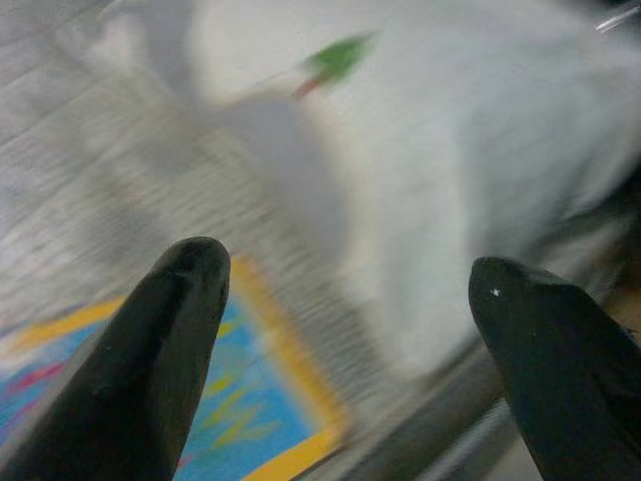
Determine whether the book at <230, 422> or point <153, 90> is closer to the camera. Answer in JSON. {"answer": "book at <230, 422>"}
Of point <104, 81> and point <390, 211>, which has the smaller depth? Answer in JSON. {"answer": "point <390, 211>"}
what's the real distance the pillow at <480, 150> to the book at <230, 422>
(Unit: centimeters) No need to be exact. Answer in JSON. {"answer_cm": 22}
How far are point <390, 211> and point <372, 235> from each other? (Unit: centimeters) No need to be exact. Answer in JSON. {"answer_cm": 2}
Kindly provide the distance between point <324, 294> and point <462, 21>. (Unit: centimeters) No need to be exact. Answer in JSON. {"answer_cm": 22}
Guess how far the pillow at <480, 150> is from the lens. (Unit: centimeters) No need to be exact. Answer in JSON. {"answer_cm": 25}
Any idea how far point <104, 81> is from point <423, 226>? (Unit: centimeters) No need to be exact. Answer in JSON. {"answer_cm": 52}
